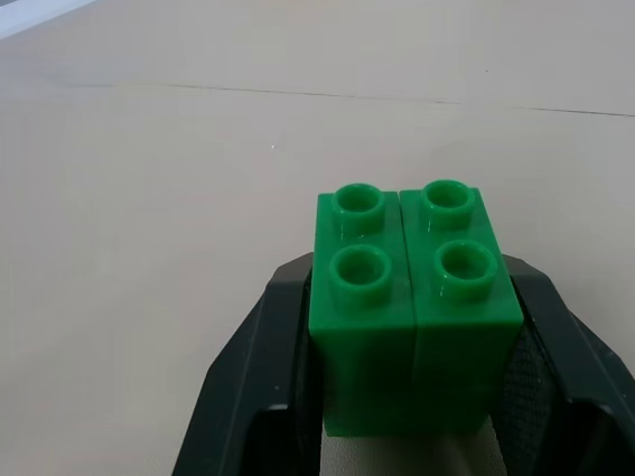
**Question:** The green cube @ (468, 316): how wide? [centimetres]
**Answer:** 1.6

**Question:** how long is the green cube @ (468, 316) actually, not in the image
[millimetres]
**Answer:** 36

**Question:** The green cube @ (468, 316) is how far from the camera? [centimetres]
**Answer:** 6.4

